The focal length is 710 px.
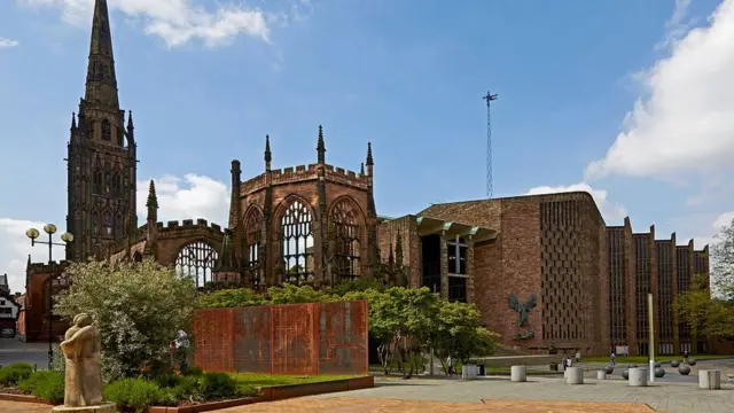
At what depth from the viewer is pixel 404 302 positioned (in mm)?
33125

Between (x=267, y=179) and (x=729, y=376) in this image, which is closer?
(x=729, y=376)

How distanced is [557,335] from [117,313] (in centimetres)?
5592

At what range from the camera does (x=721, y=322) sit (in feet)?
215

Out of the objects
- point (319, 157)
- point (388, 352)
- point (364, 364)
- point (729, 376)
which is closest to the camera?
point (364, 364)

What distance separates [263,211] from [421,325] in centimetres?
2786

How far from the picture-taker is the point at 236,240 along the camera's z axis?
59281mm

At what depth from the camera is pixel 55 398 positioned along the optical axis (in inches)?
771

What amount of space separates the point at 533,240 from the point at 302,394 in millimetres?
51480

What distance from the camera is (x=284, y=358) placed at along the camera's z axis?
1005 inches

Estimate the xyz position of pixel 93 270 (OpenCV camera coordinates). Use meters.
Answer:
(-8.41, 1.96, 21.97)

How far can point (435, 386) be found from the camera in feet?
84.9

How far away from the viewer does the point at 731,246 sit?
57469 millimetres

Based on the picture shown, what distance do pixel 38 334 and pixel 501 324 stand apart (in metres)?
47.7

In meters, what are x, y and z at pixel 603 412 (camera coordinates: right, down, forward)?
(5.69, 4.95, 17.17)

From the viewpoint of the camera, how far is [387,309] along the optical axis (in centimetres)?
3300

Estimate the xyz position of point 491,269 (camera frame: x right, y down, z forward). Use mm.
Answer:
(12392, 6225, 71188)

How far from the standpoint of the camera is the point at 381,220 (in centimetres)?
7200

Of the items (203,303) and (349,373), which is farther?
(203,303)

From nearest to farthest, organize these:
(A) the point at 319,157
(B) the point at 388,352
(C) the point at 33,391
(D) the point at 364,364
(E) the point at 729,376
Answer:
1. (C) the point at 33,391
2. (D) the point at 364,364
3. (E) the point at 729,376
4. (B) the point at 388,352
5. (A) the point at 319,157

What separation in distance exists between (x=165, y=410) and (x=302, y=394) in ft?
16.7

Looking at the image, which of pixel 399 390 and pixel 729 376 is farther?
pixel 729 376

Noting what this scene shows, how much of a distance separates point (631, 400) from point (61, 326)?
205 feet
